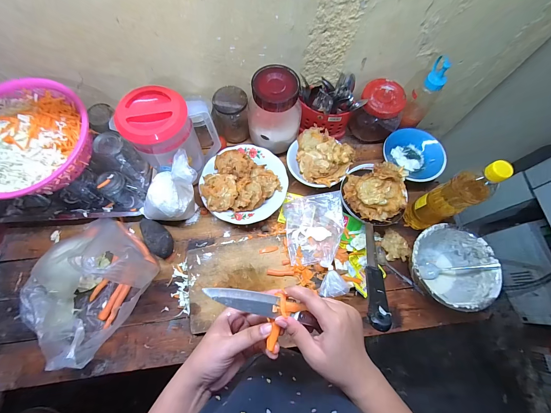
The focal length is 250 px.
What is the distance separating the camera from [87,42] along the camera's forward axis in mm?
505

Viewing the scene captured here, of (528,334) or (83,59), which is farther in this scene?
(528,334)

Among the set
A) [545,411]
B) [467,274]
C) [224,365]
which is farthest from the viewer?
[545,411]

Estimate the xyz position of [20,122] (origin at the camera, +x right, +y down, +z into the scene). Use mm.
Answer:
(-494, -162, 487)

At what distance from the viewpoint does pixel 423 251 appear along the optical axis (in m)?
0.62

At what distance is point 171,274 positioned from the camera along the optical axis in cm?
57.7

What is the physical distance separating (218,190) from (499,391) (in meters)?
1.63

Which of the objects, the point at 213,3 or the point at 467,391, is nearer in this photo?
the point at 213,3

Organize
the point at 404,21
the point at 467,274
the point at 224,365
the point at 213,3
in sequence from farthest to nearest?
the point at 467,274 → the point at 404,21 → the point at 213,3 → the point at 224,365

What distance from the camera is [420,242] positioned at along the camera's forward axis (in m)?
0.54

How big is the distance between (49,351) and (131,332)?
129 millimetres

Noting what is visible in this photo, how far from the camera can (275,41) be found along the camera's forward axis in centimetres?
52.9

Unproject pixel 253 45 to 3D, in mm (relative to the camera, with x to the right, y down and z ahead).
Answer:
(-47, -342, 533)

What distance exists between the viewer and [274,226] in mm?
624

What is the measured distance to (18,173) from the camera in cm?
48.8

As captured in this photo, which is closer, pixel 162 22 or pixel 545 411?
pixel 162 22

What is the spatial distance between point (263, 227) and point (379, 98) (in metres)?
0.42

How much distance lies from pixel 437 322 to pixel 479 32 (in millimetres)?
645

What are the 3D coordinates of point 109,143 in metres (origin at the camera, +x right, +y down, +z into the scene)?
(-0.381, -0.145, 0.576)

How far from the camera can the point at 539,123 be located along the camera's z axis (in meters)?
0.97

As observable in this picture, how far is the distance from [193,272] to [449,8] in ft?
2.50

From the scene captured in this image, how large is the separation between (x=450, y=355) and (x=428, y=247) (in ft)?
3.30

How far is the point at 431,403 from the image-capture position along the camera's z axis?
3.804 ft
